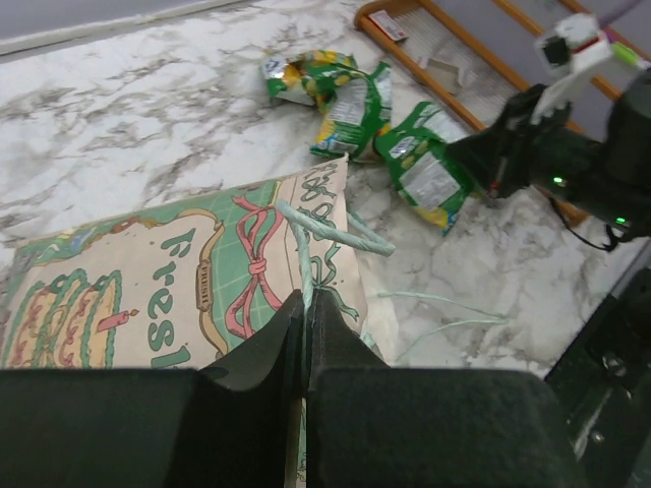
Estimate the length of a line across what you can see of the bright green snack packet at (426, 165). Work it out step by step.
Physical size ≈ 13.6 cm
Endpoints: (404, 121), (455, 221)
Size in pixels = √((455 − 404)² + (221 − 121)²) = 112 px
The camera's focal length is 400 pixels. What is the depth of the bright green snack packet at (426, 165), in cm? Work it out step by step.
Distance from the camera = focal length × physical size / size in pixels = 400 × 13.6 / 112 = 48.6 cm
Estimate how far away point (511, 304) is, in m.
0.497
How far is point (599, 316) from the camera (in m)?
0.520
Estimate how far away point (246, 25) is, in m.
0.626
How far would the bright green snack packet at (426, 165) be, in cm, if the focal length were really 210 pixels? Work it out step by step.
Distance from the camera = focal length × physical size / size in pixels = 210 × 13.6 / 112 = 25.5 cm
